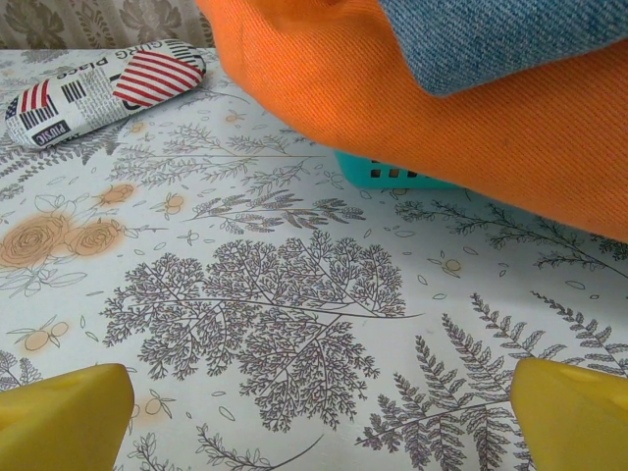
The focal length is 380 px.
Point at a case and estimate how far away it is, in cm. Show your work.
Location: (103, 88)
Endpoints: (6, 131), (197, 51)
Size in the image = √((197 − 6)² + (131 − 51)²) = 207 px
Real size ≈ 16.3 cm
Distance = focal length × real size / size in the image = 380 × 16.3 / 207 = 29.9 cm
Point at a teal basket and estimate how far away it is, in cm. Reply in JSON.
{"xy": [388, 175], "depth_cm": 22.6}
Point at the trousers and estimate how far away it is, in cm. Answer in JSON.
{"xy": [491, 34], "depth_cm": 8.4}
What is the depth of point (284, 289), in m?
0.199
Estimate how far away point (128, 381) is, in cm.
9.4
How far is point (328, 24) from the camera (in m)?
0.134
